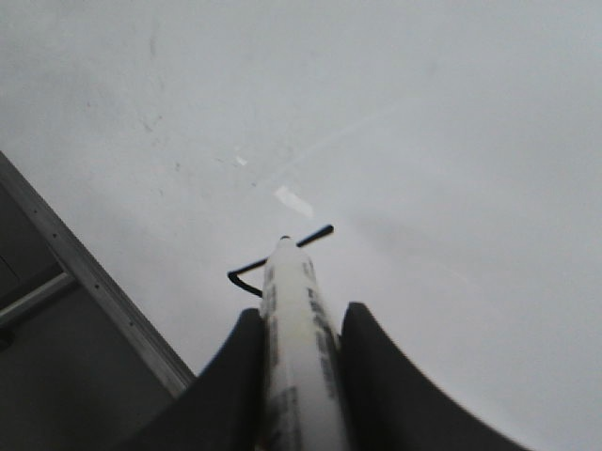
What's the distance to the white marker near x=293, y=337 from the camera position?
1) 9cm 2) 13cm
1)
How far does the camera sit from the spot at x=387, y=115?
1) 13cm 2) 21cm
2)
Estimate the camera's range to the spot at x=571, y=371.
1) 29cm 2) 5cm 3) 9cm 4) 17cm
4)
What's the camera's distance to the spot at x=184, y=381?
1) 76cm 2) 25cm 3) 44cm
2)
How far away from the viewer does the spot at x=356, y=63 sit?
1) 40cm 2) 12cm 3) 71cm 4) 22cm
4)
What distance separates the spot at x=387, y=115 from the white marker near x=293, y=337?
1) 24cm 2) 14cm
2)
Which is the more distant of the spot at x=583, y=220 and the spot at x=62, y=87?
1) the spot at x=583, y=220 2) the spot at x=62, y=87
2)
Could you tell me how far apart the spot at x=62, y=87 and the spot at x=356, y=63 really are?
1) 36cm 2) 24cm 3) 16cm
2)
